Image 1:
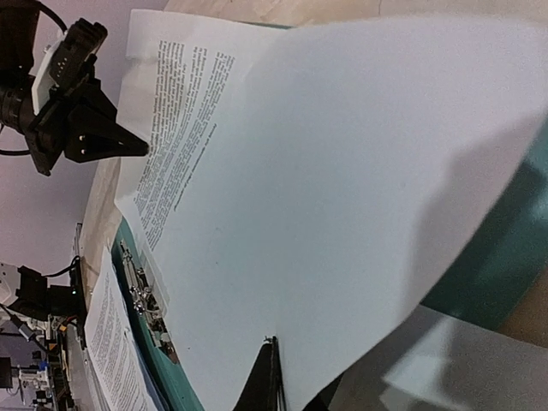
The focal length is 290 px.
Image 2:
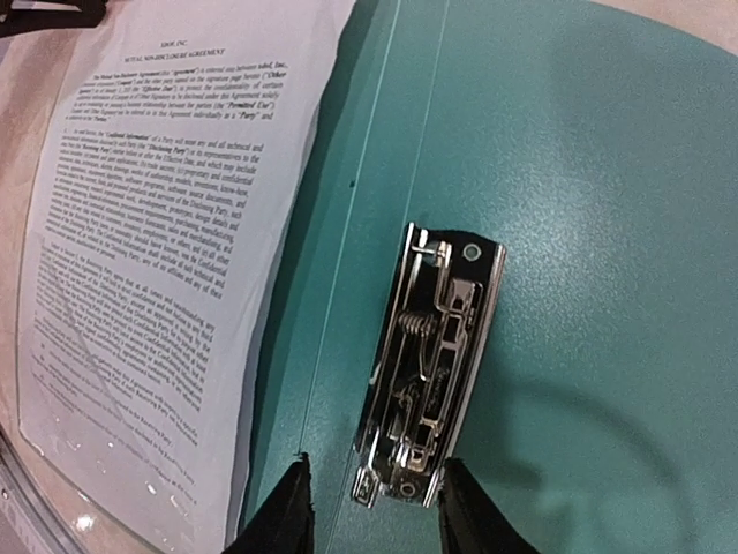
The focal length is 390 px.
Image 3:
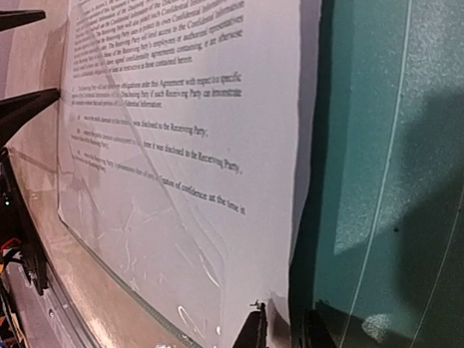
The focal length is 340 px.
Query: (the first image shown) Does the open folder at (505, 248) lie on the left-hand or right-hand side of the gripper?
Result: right
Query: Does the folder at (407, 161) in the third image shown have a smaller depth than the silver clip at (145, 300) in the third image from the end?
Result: yes
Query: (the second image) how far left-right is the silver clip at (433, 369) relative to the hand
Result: right: 0.019 m
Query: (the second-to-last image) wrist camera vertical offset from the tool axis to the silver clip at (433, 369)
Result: up: 0.009 m
